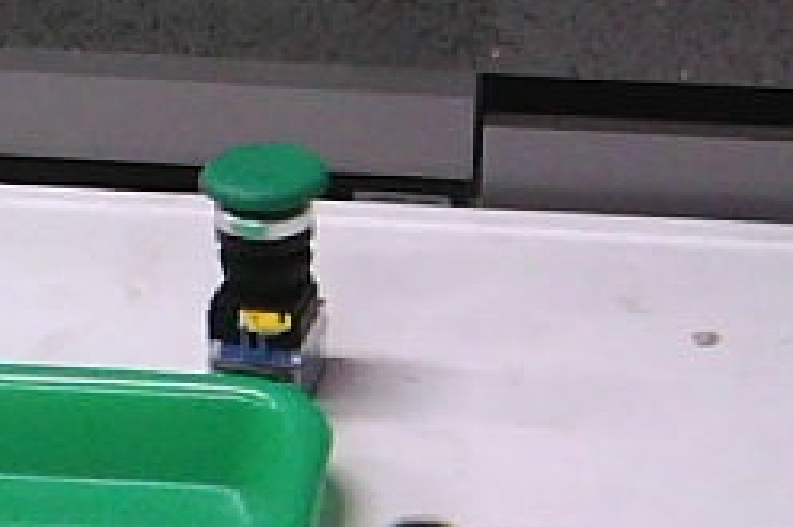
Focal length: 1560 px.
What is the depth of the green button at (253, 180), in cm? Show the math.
True size ≈ 3.6 cm
Edges: (203, 180), (327, 180)
Size in pixels = 327 - 203 = 124 px
Depth = focal length × true size / size in pixels = 1560 × 3.6 / 124 = 45.3 cm
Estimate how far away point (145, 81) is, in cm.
61.0
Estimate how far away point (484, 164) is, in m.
0.604
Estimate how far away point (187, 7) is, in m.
0.587
